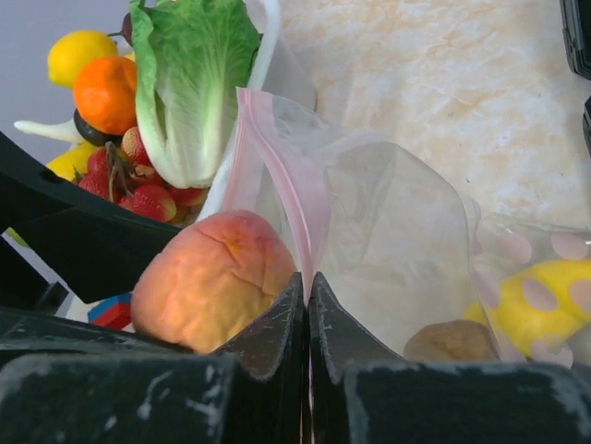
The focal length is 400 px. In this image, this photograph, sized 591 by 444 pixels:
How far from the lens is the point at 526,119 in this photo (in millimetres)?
384

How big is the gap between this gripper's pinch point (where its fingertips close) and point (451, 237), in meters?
0.25

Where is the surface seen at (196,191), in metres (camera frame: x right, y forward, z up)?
(-0.096, 0.396, 0.030)

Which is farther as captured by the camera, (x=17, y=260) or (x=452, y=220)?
(x=452, y=220)

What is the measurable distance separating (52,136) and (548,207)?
539 mm

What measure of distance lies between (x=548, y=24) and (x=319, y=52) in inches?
11.39

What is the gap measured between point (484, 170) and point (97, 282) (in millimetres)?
354

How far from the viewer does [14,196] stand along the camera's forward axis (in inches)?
6.62

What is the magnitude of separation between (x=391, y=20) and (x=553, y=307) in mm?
416

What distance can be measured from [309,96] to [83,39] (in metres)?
0.28

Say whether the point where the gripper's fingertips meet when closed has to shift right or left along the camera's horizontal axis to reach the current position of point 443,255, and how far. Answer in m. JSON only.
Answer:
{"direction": "right", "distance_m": 0.125}

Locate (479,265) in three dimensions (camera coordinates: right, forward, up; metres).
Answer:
(0.157, 0.330, -0.037)

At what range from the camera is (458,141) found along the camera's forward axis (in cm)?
41.5

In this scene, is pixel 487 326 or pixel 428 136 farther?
pixel 428 136

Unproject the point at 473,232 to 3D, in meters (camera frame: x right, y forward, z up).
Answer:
(0.165, 0.361, -0.010)

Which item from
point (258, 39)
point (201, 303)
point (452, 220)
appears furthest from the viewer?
point (258, 39)

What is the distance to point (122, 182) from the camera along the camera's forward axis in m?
0.38

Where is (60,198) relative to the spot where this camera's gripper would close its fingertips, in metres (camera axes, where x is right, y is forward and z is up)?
(-0.102, 0.021, 0.031)

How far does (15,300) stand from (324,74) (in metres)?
0.47

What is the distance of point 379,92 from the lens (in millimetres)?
492

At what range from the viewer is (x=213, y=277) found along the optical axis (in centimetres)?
13.8

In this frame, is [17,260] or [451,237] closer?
[17,260]

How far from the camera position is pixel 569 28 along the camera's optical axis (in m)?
0.32

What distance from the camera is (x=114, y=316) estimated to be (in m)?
0.56

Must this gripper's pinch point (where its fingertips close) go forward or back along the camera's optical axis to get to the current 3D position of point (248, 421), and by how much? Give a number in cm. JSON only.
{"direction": "back", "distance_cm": 10.5}

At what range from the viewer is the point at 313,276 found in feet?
0.46

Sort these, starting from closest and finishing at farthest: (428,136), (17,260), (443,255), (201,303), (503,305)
1. (201,303)
2. (17,260)
3. (503,305)
4. (443,255)
5. (428,136)
